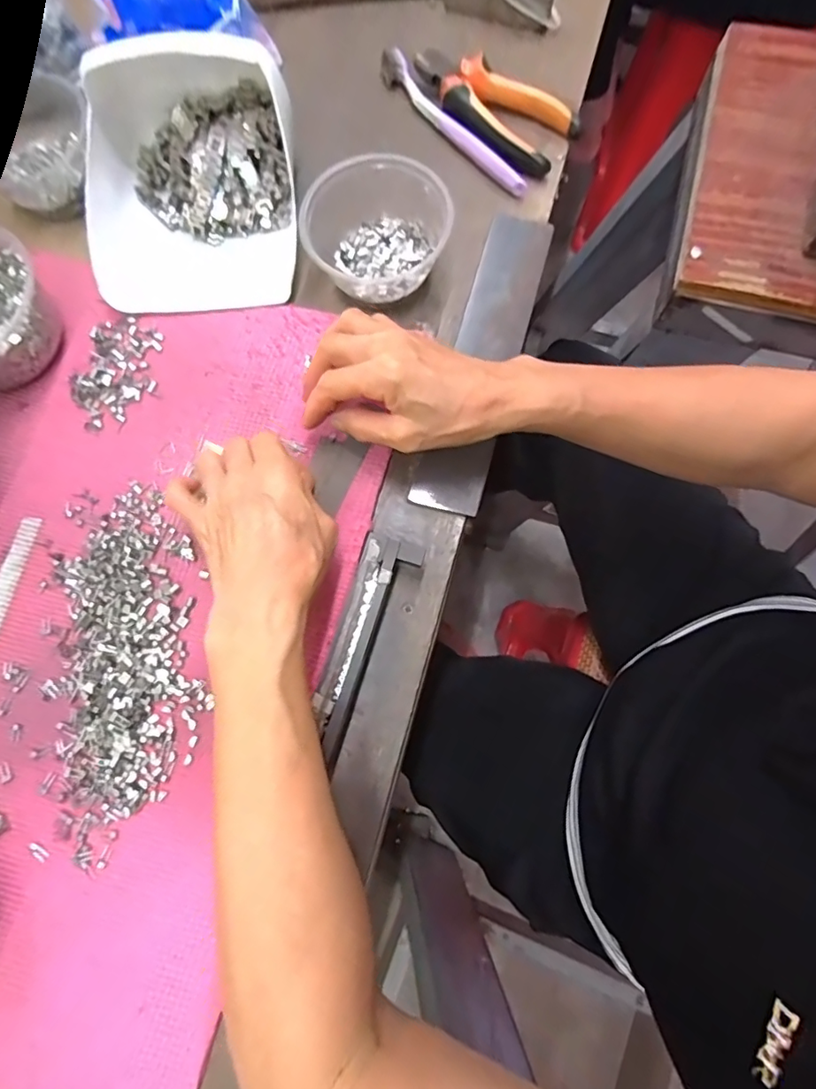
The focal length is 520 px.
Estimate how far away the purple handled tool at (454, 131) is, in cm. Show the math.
Edge pixels: (381, 55), (519, 198)
Real size parallel to the image plane ≈ 16.8 cm
Apparent size = √((519 - 381)² + (198 - 55)²) = 199 px
Depth = focal length · real size / apparent size = 520 · 16.8 / 199 = 43.9 cm
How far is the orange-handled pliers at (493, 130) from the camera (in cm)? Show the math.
Edge pixels: (415, 54), (550, 167)
Real size parallel to the image plane ≈ 14.6 cm
Apparent size = √((550 - 415)² + (167 - 54)²) = 176 px
Depth = focal length · real size / apparent size = 520 · 14.6 / 176 = 43.1 cm
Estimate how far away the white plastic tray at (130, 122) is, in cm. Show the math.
Edge pixels: (188, 31), (188, 313)
Real size parallel to the image plane ≈ 21.0 cm
Apparent size = 313 - 31 = 282 px
Depth = focal length · real size / apparent size = 520 · 21.0 / 282 = 38.7 cm
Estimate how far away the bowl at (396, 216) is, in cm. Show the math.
Edge pixels: (297, 222), (454, 221)
Real size parallel to the image plane ≈ 11.8 cm
Apparent size = √((454 - 297)² + (222 - 221)²) = 157 px
Depth = focal length · real size / apparent size = 520 · 11.8 / 157 = 39.1 cm
